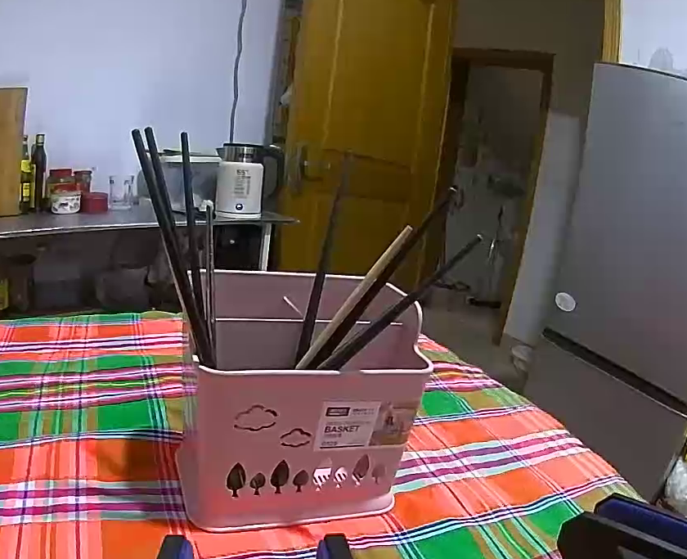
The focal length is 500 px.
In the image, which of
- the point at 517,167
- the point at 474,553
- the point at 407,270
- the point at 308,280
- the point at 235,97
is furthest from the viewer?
the point at 517,167

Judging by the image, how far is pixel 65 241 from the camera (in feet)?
4.882

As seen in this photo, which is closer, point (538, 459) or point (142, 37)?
point (538, 459)

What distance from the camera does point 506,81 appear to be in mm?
3404

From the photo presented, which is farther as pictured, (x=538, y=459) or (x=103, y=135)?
(x=103, y=135)

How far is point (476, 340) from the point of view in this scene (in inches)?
126.15

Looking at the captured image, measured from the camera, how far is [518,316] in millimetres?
3217

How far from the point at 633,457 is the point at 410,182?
1451mm

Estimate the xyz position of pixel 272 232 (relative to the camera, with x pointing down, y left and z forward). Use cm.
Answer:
(-16.8, 24.3, 176.9)

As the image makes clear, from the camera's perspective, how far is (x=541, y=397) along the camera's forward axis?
51.14 inches

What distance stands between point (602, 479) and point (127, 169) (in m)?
1.715

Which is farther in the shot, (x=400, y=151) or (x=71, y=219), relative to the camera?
(x=400, y=151)

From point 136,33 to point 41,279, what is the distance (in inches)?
37.43

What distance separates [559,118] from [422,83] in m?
1.303

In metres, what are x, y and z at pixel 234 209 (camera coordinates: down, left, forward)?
(-0.225, 0.326, 1.527)

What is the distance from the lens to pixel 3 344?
1.587ft

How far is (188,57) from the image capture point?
1.724 metres

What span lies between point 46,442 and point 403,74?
6.562 feet

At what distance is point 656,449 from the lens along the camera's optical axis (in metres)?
1.043

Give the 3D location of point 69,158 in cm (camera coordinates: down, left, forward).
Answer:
(-46.9, 89.6, 151.4)

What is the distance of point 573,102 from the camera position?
2.777m

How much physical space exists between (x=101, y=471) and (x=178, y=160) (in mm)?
1423

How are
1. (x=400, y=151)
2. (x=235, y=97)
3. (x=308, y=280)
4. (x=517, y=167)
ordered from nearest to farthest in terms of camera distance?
(x=308, y=280), (x=235, y=97), (x=400, y=151), (x=517, y=167)
